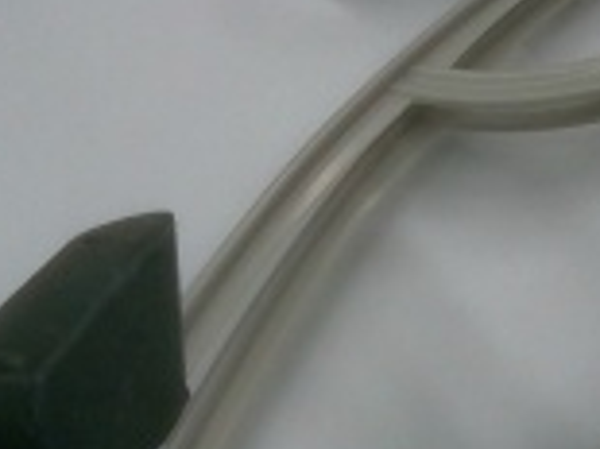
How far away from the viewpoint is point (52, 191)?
0.688 ft

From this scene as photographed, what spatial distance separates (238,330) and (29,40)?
113 mm

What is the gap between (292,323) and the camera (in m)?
0.180

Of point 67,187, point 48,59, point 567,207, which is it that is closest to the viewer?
point 567,207

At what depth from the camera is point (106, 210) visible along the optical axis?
0.205m

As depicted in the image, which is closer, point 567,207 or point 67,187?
point 567,207

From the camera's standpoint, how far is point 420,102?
17.7 cm

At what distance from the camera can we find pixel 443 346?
0.177 meters

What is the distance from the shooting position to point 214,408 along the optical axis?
6.57 inches

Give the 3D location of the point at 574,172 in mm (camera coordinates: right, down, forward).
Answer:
(65, -12, 193)

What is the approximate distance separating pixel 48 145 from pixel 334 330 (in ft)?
0.291

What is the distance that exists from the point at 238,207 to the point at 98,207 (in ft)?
0.109

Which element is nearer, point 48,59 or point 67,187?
point 67,187

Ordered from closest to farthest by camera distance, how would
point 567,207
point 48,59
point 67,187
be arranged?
point 567,207 → point 67,187 → point 48,59

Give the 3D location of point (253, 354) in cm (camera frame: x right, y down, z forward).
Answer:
(-0.9, 2.6, 17.4)

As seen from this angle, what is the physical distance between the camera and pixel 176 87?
0.221m

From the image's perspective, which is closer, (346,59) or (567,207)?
(567,207)

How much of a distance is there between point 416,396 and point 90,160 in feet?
0.325

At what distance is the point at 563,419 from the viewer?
6.52 inches

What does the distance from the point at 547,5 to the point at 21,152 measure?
13.4 centimetres

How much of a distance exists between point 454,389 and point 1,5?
16.4cm

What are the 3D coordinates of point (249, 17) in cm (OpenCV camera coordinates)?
(-1.3, -5.6, 23.0)

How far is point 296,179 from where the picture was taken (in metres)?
0.180
